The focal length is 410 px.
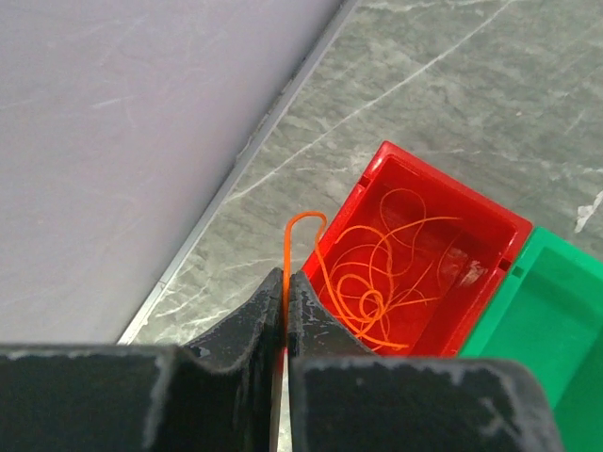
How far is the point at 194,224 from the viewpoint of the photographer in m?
0.409

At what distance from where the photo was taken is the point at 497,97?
0.367 metres

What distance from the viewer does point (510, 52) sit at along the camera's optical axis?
371mm

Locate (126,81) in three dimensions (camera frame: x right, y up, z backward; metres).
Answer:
(-0.098, 0.081, -0.227)

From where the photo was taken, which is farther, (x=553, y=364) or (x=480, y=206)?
(x=553, y=364)

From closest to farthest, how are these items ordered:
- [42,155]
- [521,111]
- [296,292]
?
[296,292] → [42,155] → [521,111]

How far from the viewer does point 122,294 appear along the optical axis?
35.5 centimetres

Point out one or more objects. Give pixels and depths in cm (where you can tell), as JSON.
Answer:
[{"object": "red bin", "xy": [460, 192], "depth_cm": 28.3}, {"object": "orange-red cable", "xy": [286, 246]}]

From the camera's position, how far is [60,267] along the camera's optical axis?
0.266 metres

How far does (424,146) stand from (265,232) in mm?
165

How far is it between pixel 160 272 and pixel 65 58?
0.768ft

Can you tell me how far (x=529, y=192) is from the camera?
13.92 inches

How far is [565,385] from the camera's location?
328mm

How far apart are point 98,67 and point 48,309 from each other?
172mm

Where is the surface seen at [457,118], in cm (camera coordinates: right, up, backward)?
(14.2, 9.8, -36.9)

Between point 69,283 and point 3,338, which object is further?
point 69,283

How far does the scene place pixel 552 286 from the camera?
330 millimetres

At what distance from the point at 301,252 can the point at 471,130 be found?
0.190m
